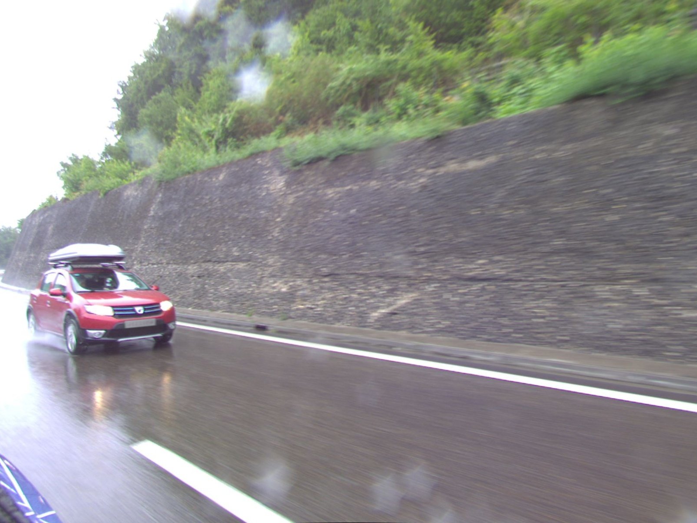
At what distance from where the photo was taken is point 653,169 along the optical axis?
6346 millimetres

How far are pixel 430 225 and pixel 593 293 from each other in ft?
10.7

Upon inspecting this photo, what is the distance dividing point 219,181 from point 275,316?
6606 millimetres

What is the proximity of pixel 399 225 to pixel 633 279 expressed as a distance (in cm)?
446

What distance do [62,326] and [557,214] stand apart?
942cm

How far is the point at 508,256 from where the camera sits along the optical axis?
7.50m

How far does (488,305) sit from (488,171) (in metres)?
2.51

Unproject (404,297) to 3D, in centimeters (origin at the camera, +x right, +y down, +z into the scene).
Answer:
(113, 71, 874)

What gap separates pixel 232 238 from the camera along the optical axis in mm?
13832

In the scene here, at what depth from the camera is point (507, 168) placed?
7.89m

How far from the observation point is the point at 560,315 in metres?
6.70

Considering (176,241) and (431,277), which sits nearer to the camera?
(431,277)

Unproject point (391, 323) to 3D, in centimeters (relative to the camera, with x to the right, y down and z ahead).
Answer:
(88, 121, 882)

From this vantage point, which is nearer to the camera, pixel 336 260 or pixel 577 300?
pixel 577 300

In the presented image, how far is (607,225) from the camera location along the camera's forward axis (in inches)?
259

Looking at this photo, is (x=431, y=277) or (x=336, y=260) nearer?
(x=431, y=277)

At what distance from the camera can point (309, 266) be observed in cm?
1099

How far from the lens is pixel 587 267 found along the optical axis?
21.7 feet

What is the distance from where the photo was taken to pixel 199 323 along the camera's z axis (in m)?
12.0

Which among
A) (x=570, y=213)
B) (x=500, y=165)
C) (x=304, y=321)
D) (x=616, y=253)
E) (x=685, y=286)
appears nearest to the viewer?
(x=685, y=286)

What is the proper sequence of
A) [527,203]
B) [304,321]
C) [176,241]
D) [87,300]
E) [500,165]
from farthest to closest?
[176,241], [304,321], [87,300], [500,165], [527,203]

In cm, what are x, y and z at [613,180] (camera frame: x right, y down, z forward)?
(410, -122, 666)

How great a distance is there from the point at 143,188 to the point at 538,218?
743 inches
